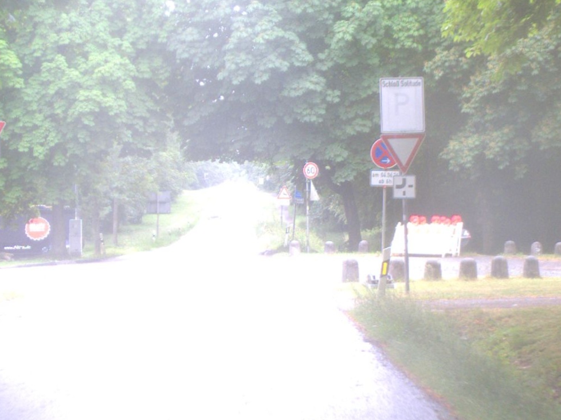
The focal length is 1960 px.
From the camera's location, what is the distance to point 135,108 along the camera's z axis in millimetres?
72591

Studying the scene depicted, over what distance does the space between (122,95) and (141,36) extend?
3546 millimetres

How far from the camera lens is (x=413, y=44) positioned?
238ft

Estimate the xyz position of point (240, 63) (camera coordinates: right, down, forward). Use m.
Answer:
(-1.59, -5.90, 79.41)

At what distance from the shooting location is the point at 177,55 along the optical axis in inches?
2993

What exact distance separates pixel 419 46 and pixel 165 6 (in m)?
10.4

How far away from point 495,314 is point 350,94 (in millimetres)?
41090

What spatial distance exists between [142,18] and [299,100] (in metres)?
7.22

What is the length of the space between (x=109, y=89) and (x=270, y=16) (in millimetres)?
6668

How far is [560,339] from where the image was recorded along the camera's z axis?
2761 cm

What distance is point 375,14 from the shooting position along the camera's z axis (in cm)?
7200

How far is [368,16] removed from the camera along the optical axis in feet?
242

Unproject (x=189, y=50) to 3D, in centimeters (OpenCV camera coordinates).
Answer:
(-347, -603, 7461)

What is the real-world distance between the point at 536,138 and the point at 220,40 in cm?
1267

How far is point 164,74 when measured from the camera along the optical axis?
75.4m

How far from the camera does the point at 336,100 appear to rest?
7260 centimetres

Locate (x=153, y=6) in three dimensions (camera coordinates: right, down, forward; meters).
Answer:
(-4.92, -7.85, 76.18)

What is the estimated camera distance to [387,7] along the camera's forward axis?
71.8m
